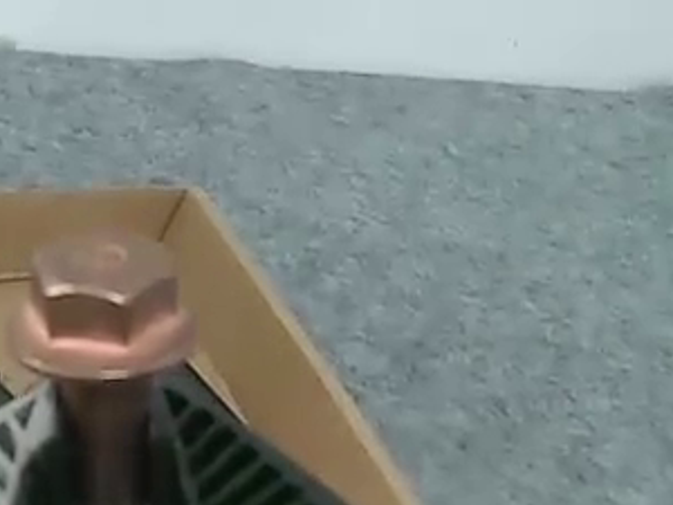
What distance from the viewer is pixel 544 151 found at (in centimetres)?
62.0

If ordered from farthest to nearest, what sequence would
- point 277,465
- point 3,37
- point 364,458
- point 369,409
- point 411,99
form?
1. point 411,99
2. point 3,37
3. point 369,409
4. point 364,458
5. point 277,465

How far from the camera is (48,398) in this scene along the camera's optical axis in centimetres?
11.5

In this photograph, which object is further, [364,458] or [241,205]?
[241,205]

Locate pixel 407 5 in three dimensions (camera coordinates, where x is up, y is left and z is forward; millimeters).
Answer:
(138, -39, 583)

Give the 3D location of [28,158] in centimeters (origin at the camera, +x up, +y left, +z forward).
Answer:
(4.0, 12.9, 41.5)

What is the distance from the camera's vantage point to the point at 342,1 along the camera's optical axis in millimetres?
557

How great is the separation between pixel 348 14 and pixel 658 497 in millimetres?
298

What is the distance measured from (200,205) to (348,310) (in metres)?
0.09

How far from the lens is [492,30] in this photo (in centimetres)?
63.0

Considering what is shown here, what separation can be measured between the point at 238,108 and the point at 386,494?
269mm

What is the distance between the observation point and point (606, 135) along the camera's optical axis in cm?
67.4

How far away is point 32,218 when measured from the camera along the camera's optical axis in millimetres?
336

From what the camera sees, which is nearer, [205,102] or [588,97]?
[205,102]

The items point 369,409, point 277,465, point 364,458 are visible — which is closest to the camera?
point 277,465

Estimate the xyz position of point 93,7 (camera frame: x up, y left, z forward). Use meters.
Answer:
(0.119, 0.117, 0.483)

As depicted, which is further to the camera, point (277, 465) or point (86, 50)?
point (86, 50)

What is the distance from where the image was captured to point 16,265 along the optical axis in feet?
1.13

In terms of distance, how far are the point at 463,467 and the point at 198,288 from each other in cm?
11.7

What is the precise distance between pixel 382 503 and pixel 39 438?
0.21 metres

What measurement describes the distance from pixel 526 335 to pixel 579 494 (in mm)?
88

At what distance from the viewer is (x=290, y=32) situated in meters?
0.56

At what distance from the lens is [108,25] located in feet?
1.62
